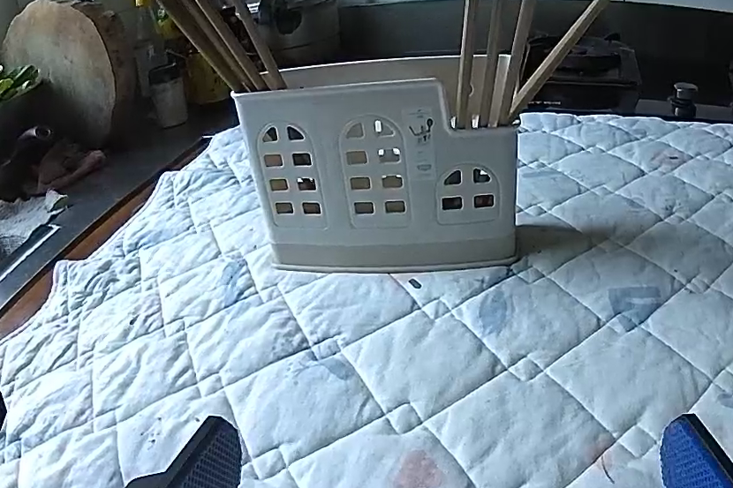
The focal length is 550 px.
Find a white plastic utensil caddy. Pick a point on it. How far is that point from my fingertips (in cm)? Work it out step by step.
Where the fingertips would meet: pixel (450, 422), depth ≈ 12.9 cm
White plastic utensil caddy: pixel (367, 178), depth ≈ 36.4 cm
Forward = object depth - fingertip depth = 36.4 - 12.9 = 23.5 cm
Right of the fingertips ≈ -5.4 cm
Down from the fingertips ≈ -10.0 cm
Straight-line distance = sqrt(forward^2 + right^2 + down^2) = sqrt(23.5^2 + (-5.4)^2 + (-10.0)^2) = 26.1 cm
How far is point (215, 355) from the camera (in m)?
0.335
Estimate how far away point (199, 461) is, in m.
0.088
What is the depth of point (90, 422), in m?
0.285
